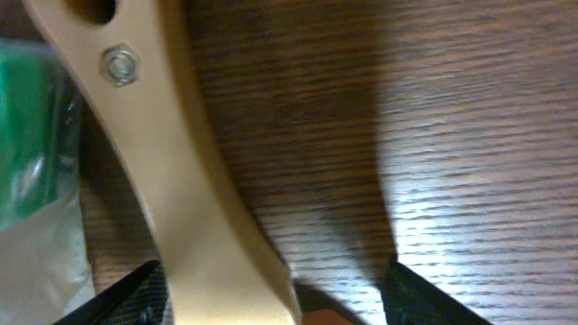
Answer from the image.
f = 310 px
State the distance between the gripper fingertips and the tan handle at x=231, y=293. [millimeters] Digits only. 24
